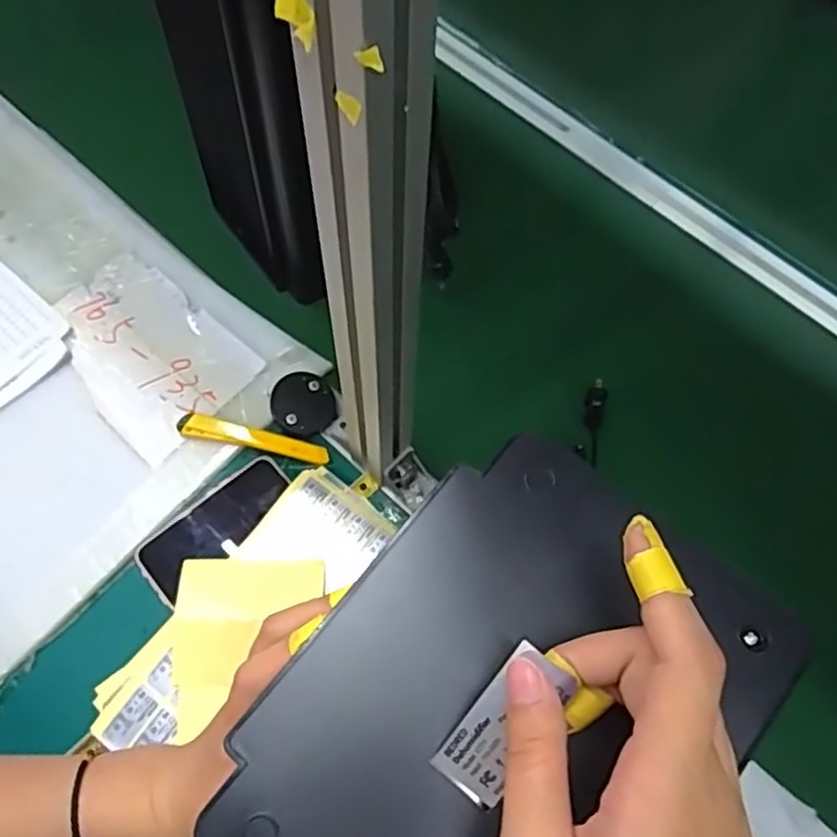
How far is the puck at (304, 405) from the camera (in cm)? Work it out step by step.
Edges: (269, 404), (339, 404)
Physical span across the view ~ 6.5 cm
Apparent span = 339 - 269 = 70 px
Focal length ~ 700 px
Distance = focal length * physical span / apparent span = 700 * 6.5 / 70 = 65.0 cm
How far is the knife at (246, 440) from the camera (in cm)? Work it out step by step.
Edges: (178, 422), (328, 456)
Physical span across the view ~ 14.2 cm
Apparent span = sqrt((328 - 178)**2 + (456 - 422)**2) = 154 px
Distance = focal length * physical span / apparent span = 700 * 14.2 / 154 = 64.5 cm
